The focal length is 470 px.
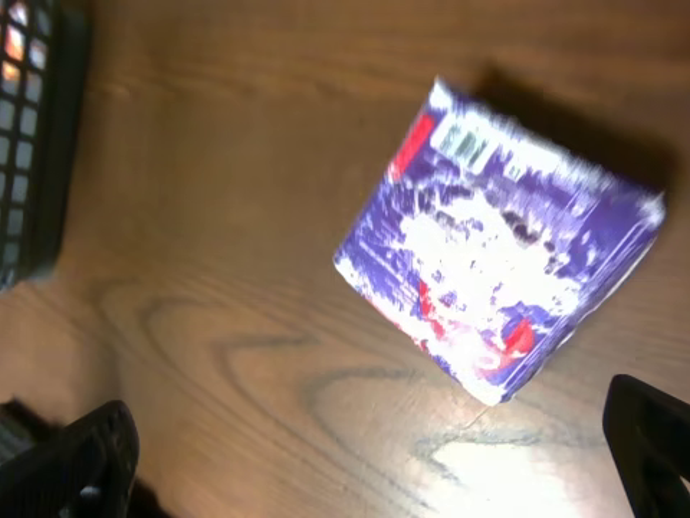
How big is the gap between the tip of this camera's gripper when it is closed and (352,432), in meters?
0.248

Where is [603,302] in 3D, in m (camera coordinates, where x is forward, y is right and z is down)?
(0.241, 0.136, 0.023)

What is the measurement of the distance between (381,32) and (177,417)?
1.203ft

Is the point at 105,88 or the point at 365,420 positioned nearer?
the point at 365,420

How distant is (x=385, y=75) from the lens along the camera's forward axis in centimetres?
32.8

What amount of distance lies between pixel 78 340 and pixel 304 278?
1.042 feet

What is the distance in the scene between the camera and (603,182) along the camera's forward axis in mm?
203

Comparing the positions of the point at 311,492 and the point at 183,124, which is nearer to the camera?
the point at 311,492

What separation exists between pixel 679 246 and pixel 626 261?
0.168 feet

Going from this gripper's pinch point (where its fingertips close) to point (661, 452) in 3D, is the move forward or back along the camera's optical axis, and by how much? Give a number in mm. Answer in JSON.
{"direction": "back", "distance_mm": 20}

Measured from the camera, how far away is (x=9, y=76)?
1.573 feet

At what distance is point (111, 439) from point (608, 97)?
278 millimetres

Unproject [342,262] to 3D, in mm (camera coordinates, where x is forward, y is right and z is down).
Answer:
(275, -1, 2)

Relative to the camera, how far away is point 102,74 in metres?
0.525

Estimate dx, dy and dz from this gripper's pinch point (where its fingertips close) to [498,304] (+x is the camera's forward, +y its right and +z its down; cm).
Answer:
(12.2, 7.0, -1.3)

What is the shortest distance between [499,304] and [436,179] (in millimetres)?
71

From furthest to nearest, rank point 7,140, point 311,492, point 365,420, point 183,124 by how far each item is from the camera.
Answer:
point 7,140 → point 183,124 → point 311,492 → point 365,420

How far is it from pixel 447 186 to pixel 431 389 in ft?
0.443

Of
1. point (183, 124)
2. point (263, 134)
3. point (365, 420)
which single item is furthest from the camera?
point (183, 124)

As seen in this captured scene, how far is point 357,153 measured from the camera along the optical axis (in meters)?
0.337

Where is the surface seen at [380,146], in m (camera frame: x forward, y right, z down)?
(0.327, 0.025, -0.079)

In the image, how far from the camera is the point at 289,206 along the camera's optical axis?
1.209 ft

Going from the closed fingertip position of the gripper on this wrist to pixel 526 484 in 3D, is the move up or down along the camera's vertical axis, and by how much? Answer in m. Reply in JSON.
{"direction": "down", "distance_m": 0.095}

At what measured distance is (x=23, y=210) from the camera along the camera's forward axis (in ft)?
1.680

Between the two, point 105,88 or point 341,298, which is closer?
point 341,298

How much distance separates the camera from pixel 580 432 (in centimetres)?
25.1

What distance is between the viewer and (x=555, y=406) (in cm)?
25.8
